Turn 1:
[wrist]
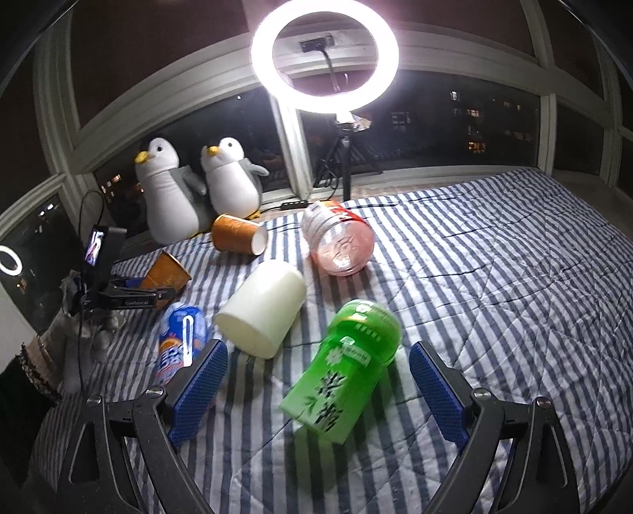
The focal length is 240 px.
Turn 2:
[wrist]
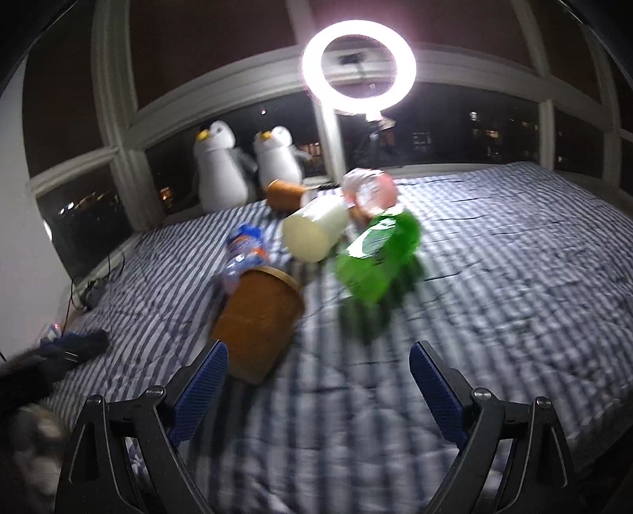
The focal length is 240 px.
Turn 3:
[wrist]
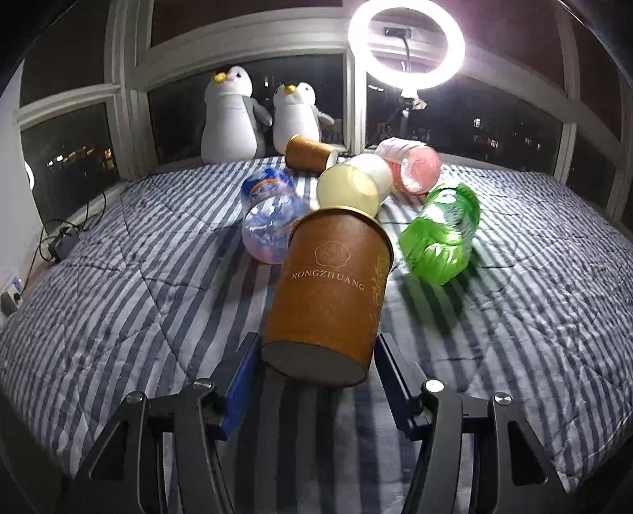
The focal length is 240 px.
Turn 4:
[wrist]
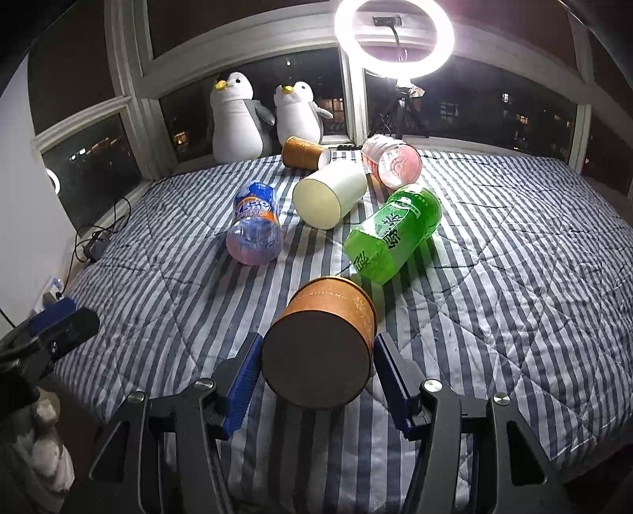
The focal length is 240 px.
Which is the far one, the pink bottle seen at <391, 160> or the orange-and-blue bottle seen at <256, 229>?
pink bottle
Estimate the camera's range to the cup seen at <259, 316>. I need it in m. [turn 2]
0.186
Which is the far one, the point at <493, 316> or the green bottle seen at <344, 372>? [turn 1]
point at <493, 316>
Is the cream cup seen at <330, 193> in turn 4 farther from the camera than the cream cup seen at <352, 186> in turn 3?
Yes.
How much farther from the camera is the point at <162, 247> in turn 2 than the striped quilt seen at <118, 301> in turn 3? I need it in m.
0.365
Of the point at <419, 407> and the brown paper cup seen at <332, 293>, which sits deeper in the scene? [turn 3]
brown paper cup seen at <332, 293>
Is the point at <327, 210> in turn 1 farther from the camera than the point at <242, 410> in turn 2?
Yes.
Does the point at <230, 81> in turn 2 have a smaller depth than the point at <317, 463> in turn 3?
No.
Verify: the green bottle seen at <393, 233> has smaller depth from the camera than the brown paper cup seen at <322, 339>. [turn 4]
No.
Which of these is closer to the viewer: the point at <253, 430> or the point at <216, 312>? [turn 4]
point at <253, 430>
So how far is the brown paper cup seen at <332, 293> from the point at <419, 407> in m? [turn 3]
0.056
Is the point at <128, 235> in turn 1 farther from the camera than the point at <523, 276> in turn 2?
Yes.
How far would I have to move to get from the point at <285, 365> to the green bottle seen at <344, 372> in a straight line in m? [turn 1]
0.098
